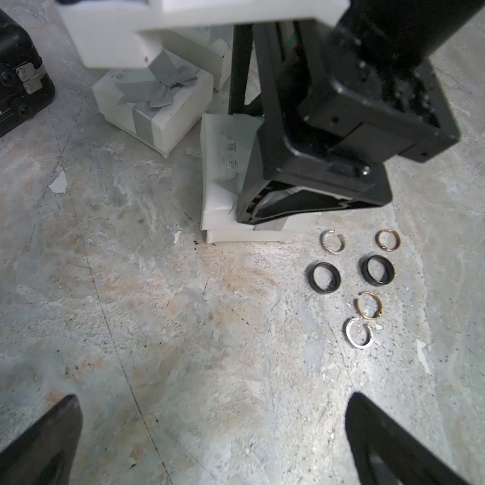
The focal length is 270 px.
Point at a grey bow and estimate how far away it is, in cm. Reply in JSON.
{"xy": [155, 91], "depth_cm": 22.0}
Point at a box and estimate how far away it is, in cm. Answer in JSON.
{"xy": [158, 125], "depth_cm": 21.4}
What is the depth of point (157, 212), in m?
0.231
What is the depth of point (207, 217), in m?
0.173
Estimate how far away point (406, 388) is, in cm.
19.3
